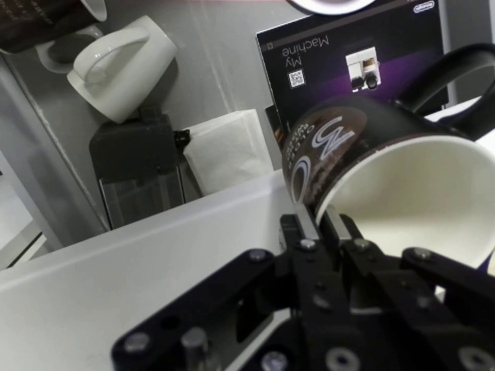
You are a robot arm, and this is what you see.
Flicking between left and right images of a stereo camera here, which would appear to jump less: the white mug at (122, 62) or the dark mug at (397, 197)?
The white mug
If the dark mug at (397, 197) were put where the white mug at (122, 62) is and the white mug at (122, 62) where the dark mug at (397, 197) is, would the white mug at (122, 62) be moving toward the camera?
Yes
